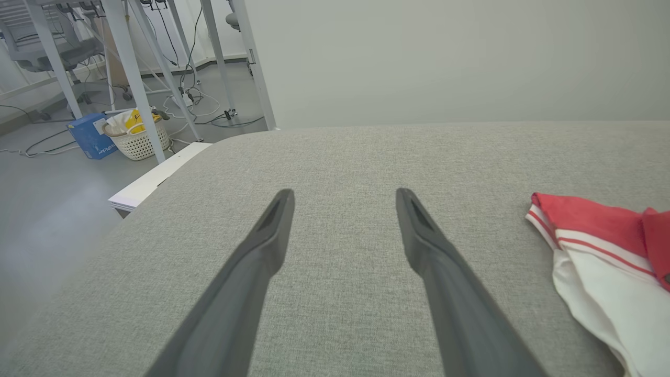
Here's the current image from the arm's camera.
### Where in the image can you see the white basket?
(137, 140)

### What's the z-distance of the blue box from the camera (metres)? Round it.
1.31 m

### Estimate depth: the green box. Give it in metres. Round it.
Not in frame

### is the surface at (343, 166) nearer to camera compared to the surface at (555, 45)
Write 1 for yes and 0 for no.
1

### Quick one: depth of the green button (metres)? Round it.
Green button not found

### Give me the range from the camera to the surface at (65, 169). Give it in metres. Round it.
1.40 m

